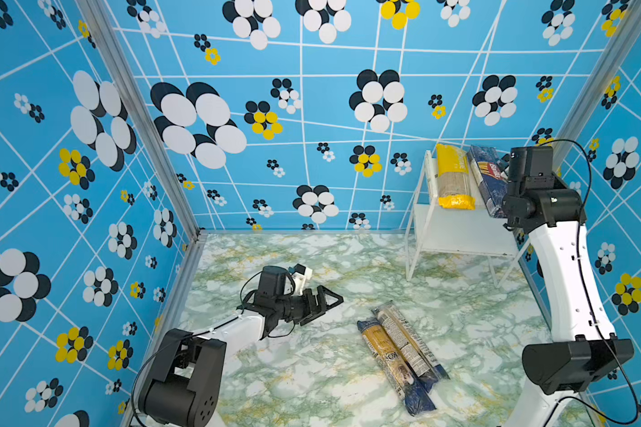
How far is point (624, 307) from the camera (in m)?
0.787
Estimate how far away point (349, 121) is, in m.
0.944
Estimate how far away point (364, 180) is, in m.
1.104
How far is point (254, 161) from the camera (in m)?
1.052
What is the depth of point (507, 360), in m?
0.913
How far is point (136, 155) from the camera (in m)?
0.923
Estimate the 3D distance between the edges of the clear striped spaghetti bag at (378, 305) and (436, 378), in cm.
25.1
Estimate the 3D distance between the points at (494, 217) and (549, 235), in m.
0.294
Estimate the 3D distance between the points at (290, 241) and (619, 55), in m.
1.012
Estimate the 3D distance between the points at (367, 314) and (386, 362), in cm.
16.9
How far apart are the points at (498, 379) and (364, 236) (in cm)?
62.0
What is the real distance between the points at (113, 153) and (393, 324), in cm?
86.7
